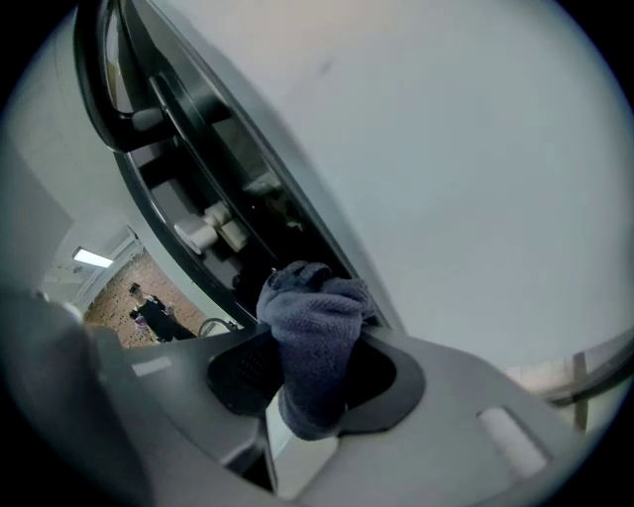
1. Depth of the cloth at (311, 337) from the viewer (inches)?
about 2.9 in
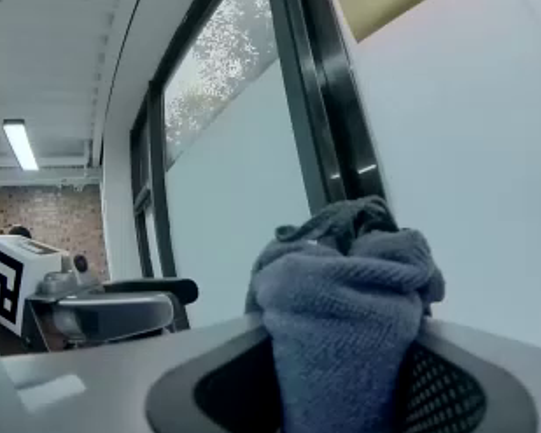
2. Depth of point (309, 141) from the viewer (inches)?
about 24.5 in
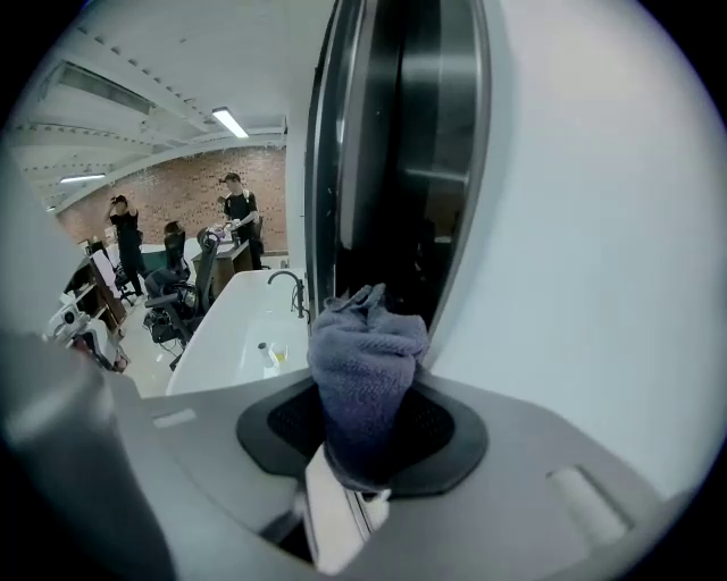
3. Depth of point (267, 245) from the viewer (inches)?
about 133.9 in
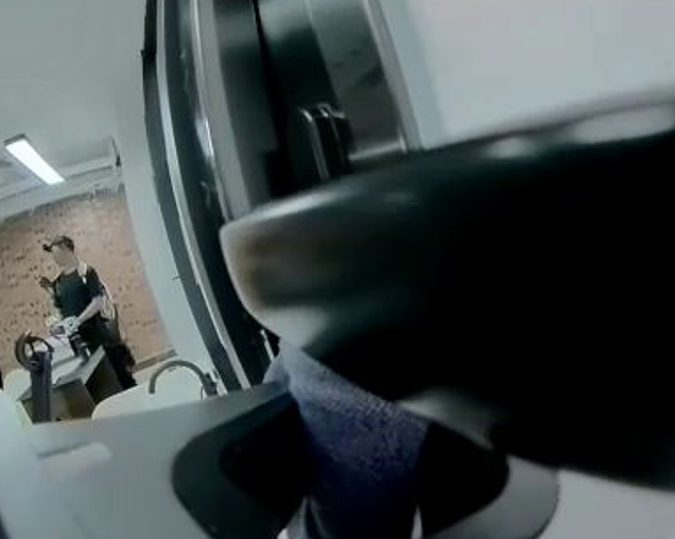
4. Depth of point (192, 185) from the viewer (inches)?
about 5.9 in
